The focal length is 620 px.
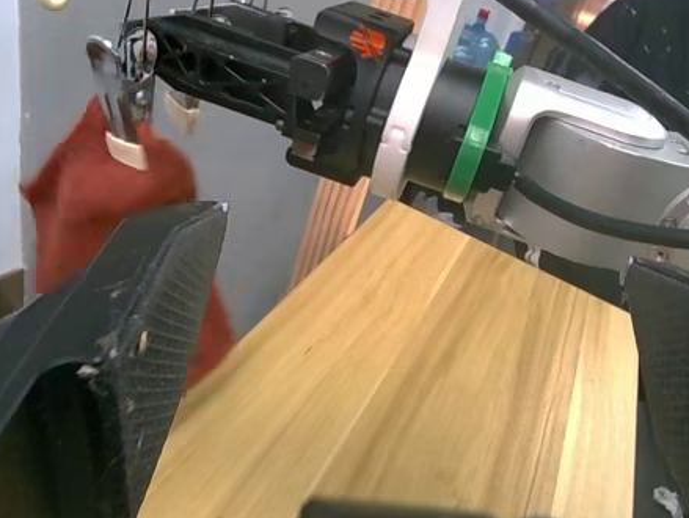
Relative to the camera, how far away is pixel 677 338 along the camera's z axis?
8.9 centimetres

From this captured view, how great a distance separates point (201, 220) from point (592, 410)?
46.7 cm

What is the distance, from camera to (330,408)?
44.2 centimetres

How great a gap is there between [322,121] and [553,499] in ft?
1.070

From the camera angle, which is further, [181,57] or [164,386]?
[181,57]

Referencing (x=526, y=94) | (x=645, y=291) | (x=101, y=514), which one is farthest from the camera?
(x=526, y=94)

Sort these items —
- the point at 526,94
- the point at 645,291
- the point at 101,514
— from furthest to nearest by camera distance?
the point at 526,94
the point at 645,291
the point at 101,514

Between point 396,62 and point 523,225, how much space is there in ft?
0.239

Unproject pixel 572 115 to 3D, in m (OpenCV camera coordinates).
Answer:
(0.076, -0.048, 0.199)

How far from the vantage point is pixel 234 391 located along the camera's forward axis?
435 millimetres

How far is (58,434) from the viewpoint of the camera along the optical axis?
0.065m

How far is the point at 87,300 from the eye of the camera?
0.070 m

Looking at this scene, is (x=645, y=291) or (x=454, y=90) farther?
(x=454, y=90)

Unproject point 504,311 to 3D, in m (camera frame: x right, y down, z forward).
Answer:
(0.148, 0.049, 0.573)

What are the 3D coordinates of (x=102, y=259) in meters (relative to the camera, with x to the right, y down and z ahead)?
(-0.029, 0.000, 0.077)

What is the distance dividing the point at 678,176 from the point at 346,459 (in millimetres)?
286

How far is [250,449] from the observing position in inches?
15.58

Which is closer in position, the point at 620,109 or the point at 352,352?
the point at 620,109

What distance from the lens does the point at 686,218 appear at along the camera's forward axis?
19.8cm

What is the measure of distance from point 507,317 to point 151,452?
51.8cm

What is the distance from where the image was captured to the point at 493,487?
41.9cm

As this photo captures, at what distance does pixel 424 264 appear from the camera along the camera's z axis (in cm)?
61.6

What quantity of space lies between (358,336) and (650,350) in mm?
422
